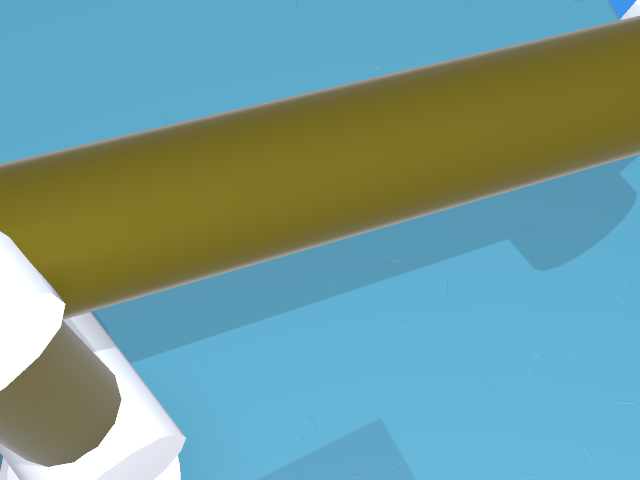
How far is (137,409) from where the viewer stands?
0.64 m

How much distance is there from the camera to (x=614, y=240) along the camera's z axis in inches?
33.51

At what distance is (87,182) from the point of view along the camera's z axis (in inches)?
18.41

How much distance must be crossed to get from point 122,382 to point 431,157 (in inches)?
7.51

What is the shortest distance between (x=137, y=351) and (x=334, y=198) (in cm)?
32.9

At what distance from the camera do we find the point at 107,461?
2.062 ft

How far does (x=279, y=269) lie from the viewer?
834 millimetres

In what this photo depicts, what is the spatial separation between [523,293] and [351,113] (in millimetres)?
344

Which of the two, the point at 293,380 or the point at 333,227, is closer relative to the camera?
the point at 333,227

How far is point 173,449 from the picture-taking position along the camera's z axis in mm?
667

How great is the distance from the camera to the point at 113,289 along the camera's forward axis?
1.560 feet

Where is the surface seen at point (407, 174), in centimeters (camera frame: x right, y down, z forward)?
(2.8, -2.1, 51.8)

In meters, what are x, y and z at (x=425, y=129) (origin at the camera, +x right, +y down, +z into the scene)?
(0.034, -0.035, 0.521)

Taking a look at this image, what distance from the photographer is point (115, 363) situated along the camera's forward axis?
656 mm

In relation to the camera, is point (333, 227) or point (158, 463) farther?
point (158, 463)

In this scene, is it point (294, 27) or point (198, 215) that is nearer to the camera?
point (198, 215)

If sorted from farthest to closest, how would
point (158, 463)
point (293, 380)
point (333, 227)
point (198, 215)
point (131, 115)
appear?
point (131, 115) → point (293, 380) → point (158, 463) → point (333, 227) → point (198, 215)

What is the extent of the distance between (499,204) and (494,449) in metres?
0.13

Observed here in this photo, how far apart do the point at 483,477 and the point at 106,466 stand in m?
0.24

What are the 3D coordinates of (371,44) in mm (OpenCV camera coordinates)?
(28, -106, 888)

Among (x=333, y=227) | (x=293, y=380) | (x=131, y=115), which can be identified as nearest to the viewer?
(x=333, y=227)

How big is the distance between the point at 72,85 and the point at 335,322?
19.1cm

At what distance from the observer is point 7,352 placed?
460 mm
